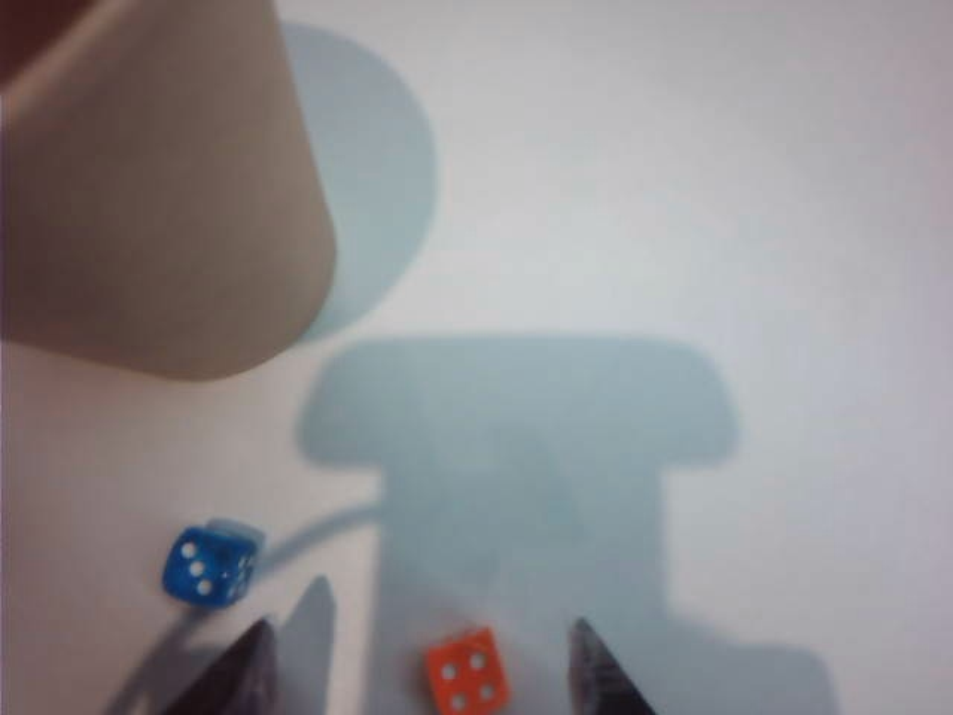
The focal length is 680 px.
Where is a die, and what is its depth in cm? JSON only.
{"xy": [466, 674], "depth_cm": 11.5}
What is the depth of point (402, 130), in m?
0.151
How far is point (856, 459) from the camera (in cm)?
13.5
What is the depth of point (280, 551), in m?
0.130
